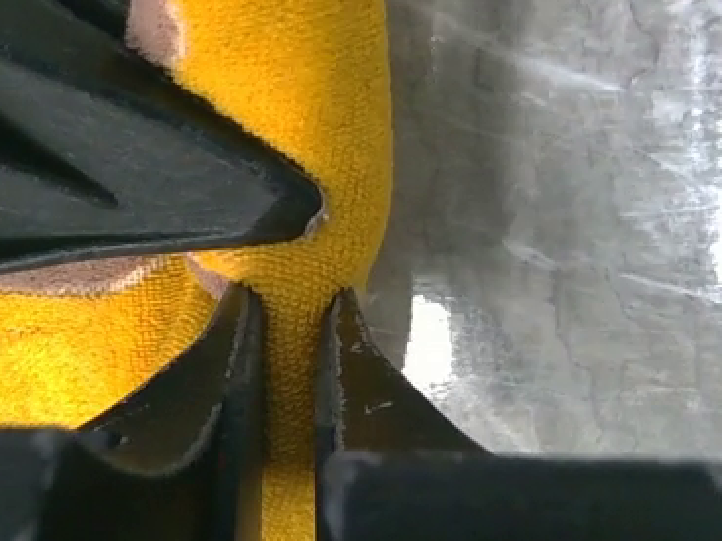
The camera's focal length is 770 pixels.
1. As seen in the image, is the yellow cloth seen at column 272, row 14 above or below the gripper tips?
above
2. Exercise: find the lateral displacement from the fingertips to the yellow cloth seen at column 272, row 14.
left: 0.003 m
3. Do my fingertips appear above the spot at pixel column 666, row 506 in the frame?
yes
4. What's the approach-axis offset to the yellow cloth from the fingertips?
0.013 m
